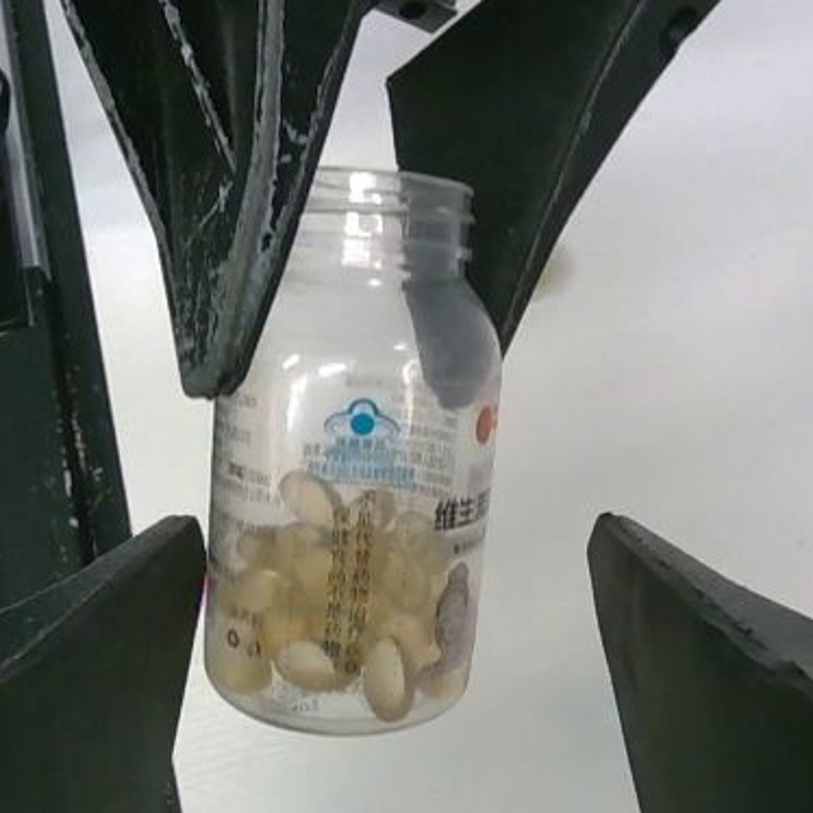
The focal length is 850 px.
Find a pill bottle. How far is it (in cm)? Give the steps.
Pixel: (357, 427)
Edge pixels: (324, 733), (380, 173)
Size in the image = sqrt((380 - 324)**2 + (733 - 173)**2) = 563 px
Real size ~ 9.1 cm
Depth = focal length * real size / size in the image = 850 * 9.1 / 563 = 13.7 cm
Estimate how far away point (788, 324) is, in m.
0.52
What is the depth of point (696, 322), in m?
0.52
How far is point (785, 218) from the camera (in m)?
0.54
